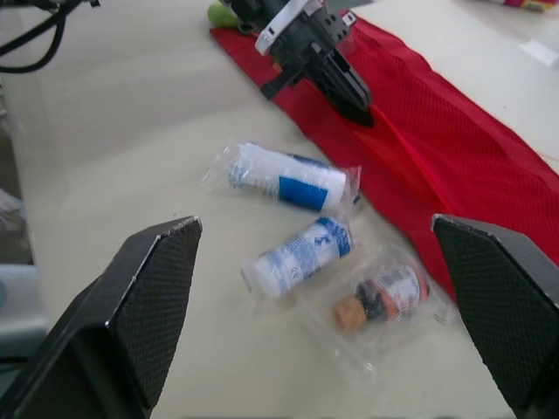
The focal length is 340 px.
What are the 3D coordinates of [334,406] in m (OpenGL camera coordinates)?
(0.032, -0.110, -0.188)

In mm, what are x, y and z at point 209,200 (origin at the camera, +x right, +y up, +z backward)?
(-52, 6, -261)

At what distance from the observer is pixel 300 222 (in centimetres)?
25.9

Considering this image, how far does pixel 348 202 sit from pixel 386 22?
29.8 centimetres

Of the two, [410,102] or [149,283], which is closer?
[149,283]

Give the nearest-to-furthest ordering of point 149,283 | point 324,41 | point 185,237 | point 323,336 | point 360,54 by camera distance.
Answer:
point 149,283
point 185,237
point 323,336
point 324,41
point 360,54

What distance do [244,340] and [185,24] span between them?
1.161 feet

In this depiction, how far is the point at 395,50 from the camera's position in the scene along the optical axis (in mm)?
393

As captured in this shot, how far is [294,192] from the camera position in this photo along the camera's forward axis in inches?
10.30

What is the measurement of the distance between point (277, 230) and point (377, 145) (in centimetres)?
12.7

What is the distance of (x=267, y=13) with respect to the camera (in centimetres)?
28.5

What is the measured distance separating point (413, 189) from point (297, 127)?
0.383 ft

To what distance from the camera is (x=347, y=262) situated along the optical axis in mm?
244

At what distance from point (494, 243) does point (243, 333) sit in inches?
6.48

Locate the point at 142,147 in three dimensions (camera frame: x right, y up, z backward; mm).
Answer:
(-112, 50, -285)

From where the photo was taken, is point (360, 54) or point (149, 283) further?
point (360, 54)

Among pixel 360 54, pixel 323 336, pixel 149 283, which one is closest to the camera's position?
pixel 149 283

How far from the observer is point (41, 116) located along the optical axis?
0.294m

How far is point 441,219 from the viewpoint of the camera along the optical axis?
3.82 inches

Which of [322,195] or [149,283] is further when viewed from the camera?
[322,195]

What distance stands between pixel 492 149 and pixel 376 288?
0.194m

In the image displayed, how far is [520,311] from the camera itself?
0.211ft

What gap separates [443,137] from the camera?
1.026 feet
